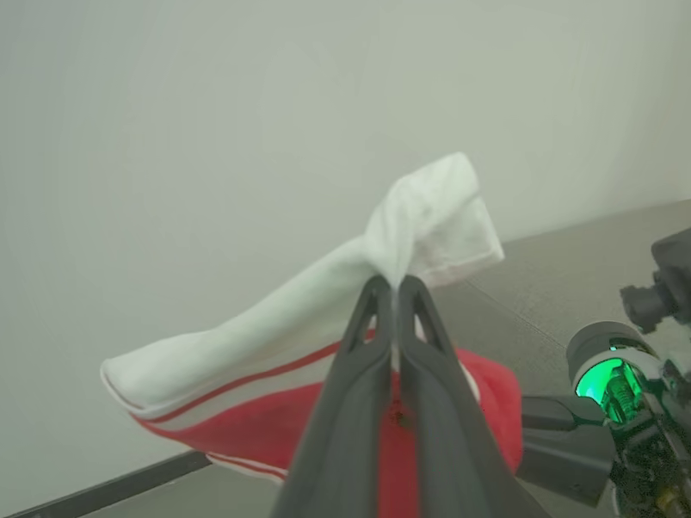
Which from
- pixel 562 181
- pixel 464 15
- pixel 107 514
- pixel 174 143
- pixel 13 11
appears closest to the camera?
pixel 13 11

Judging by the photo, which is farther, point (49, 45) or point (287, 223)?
point (287, 223)

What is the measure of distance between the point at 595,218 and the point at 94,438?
1002 mm

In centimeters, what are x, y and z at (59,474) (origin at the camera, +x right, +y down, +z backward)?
(-36.5, 27.7, -59.6)

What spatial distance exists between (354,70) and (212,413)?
0.462 meters

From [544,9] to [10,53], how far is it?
2.163 feet

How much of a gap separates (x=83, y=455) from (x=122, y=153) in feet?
1.341

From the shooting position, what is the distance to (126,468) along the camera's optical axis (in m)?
0.645

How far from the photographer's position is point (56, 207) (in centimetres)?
44.5

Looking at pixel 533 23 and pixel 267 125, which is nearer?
pixel 267 125

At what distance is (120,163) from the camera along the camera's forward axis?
1.478 feet

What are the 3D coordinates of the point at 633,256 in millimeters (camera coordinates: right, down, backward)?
(483, -2, -657)

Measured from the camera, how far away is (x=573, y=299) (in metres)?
0.548

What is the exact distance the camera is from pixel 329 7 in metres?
0.461

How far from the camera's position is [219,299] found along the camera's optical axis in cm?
58.1

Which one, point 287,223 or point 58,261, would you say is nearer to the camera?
point 58,261

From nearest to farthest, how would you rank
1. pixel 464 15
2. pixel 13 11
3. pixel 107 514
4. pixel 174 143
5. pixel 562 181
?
pixel 13 11 → pixel 174 143 → pixel 464 15 → pixel 107 514 → pixel 562 181

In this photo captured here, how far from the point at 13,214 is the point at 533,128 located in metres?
0.717

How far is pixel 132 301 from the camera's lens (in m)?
0.529

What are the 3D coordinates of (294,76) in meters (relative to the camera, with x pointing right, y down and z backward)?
(-0.059, -0.210, -0.482)

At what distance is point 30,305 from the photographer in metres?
0.479

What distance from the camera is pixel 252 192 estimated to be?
1.735ft

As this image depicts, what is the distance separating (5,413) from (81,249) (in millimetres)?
219
